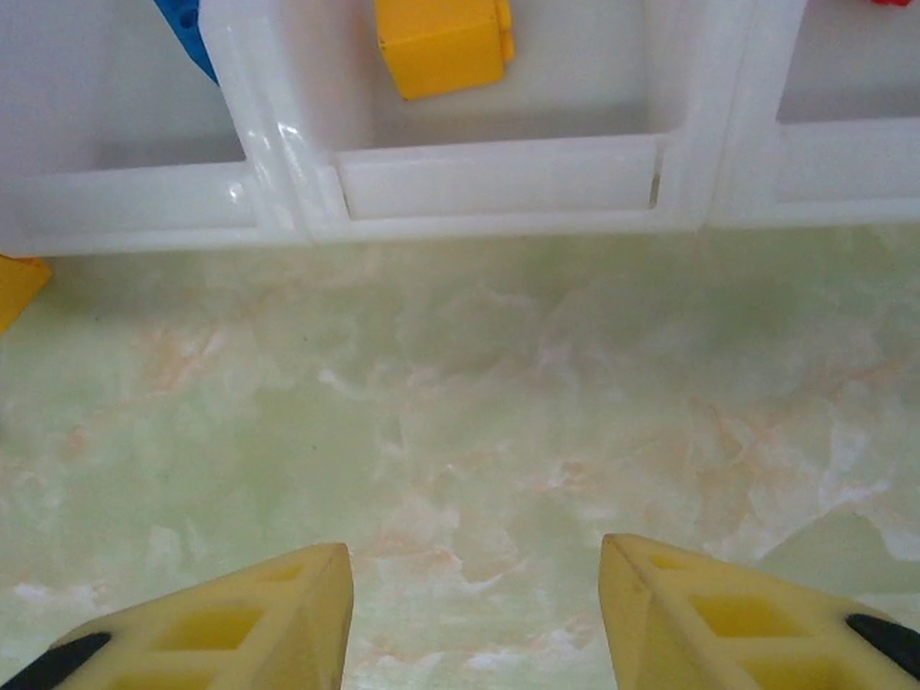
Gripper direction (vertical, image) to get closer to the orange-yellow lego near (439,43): up.
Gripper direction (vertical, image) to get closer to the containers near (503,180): up.
